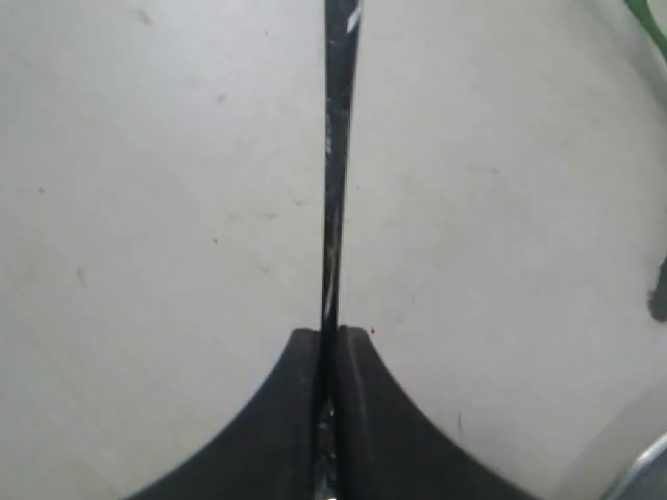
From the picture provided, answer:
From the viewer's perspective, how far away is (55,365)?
22.9 centimetres

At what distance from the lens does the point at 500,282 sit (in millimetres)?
210

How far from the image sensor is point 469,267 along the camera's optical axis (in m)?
0.21

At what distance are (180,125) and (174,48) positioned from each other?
0.03 meters

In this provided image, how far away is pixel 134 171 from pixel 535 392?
0.19 meters

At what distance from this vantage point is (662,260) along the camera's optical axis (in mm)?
203

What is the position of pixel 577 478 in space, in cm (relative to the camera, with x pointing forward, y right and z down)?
(20.6, 9.8, 9.9)

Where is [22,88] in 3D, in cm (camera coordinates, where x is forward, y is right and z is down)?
(22.9, -13.7, -6.3)

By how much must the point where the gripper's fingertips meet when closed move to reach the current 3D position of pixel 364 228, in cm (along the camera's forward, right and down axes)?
(9.6, 1.4, -3.2)

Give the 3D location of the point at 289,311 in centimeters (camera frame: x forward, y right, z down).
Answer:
(21.9, -1.8, 3.5)

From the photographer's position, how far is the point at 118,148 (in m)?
0.23

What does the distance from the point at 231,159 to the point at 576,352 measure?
162 mm

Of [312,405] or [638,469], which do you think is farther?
[638,469]

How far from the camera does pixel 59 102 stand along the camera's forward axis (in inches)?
8.94

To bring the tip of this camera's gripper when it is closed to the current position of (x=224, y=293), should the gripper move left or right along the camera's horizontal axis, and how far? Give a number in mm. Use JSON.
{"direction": "left", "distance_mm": 46}

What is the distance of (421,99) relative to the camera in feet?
0.70

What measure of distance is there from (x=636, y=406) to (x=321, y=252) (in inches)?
5.46

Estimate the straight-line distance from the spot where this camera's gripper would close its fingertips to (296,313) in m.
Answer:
0.10

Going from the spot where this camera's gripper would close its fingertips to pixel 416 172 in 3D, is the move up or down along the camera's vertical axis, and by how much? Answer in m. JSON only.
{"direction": "up", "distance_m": 0.056}

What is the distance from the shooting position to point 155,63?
8.76 inches

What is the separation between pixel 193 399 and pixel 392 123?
0.477ft

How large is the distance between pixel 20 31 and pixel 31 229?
88 millimetres

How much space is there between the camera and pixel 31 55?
228 millimetres

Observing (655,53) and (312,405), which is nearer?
(312,405)
